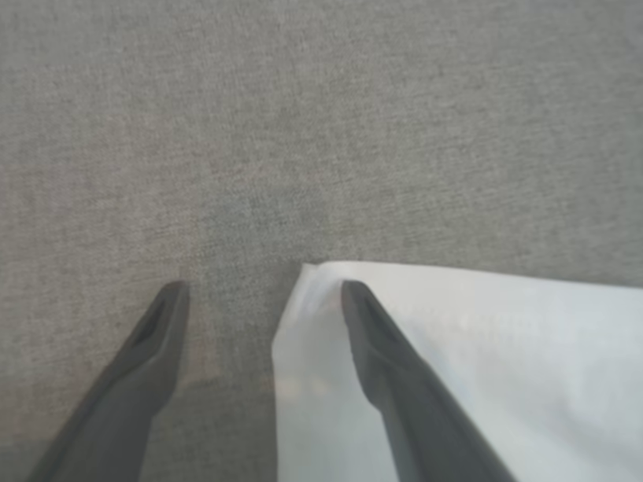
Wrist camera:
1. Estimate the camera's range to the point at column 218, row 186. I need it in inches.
The depth is 3.9in.
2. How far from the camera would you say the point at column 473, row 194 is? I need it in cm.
The camera is 10.9cm from the point at column 473, row 194.
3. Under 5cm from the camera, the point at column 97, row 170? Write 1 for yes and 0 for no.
0
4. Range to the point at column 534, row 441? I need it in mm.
Approximately 97mm.
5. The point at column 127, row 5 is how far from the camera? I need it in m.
Depth: 0.105m.
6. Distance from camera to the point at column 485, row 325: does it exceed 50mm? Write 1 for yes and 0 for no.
1
